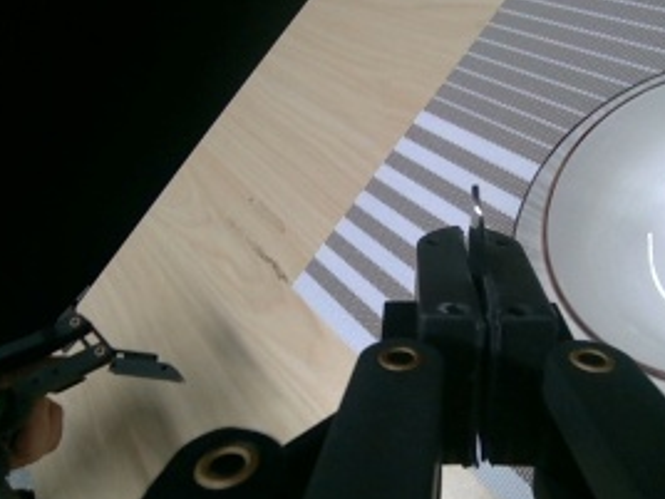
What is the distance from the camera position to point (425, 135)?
354mm

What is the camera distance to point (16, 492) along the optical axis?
1.034 feet

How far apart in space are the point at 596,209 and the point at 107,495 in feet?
1.26

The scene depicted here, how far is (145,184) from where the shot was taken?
0.62 meters

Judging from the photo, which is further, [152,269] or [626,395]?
[152,269]

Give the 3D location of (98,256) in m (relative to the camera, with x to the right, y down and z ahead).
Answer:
(-0.252, 0.007, 0.629)

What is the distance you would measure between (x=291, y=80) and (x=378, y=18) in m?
0.09

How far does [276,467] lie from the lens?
0.189ft

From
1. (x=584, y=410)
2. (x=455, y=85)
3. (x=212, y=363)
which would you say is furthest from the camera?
(x=212, y=363)

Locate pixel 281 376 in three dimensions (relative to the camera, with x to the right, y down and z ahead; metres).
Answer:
(-0.031, 0.080, 0.352)

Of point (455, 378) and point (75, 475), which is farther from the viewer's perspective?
point (75, 475)

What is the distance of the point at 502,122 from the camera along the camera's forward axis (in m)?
0.32

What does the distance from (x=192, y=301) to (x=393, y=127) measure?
204mm

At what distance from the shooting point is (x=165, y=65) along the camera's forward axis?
0.58m

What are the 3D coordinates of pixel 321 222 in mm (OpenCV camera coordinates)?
(-7, -19, 383)

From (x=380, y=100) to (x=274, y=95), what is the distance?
12.4 cm

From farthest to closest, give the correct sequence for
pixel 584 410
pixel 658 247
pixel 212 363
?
pixel 212 363
pixel 658 247
pixel 584 410

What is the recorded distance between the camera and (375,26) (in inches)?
16.95

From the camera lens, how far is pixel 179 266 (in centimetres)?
46.3

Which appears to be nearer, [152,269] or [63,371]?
[63,371]

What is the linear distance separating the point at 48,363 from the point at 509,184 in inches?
11.01

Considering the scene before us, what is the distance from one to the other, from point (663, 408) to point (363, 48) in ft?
1.35

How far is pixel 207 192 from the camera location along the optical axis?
48.1cm
